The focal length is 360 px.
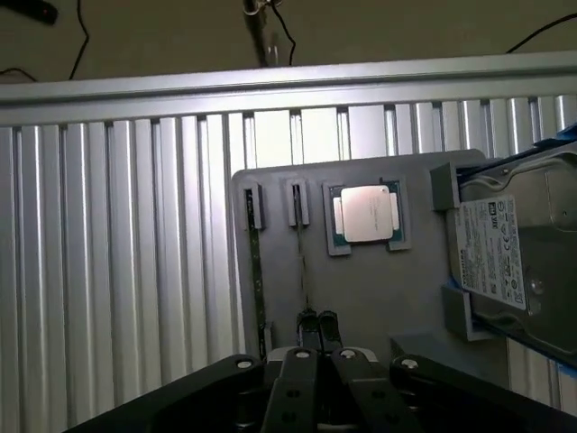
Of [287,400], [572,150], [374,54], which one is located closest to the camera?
[287,400]

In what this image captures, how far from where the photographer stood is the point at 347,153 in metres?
0.29

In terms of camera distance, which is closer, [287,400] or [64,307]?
[287,400]

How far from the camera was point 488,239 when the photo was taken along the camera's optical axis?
0.21 metres

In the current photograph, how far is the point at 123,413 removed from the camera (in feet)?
0.25

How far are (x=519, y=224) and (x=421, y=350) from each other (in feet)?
0.38

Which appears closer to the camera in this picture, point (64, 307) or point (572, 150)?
point (572, 150)

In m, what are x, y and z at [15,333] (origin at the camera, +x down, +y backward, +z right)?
(0.095, -0.297, -0.230)

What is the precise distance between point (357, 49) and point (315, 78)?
0.91m

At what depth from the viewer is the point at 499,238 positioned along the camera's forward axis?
20.2 cm

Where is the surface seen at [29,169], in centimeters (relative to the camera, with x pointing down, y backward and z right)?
(-4.4, -30.2, -22.2)

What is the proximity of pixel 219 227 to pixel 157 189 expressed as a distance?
0.208 feet

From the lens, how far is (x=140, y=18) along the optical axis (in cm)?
112.7

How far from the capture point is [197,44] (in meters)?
1.12

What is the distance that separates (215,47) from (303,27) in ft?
0.93

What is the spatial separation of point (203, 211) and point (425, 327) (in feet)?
0.66

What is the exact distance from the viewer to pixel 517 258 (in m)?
0.19

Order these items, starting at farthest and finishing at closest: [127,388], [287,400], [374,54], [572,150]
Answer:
[374,54]
[127,388]
[572,150]
[287,400]

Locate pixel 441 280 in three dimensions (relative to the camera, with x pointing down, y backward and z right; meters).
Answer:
(0.048, -0.279, 0.121)

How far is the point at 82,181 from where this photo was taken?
0.30 metres

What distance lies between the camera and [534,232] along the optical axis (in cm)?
17.2

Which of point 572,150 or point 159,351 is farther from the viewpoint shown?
point 159,351

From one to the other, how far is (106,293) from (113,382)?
7.4 centimetres
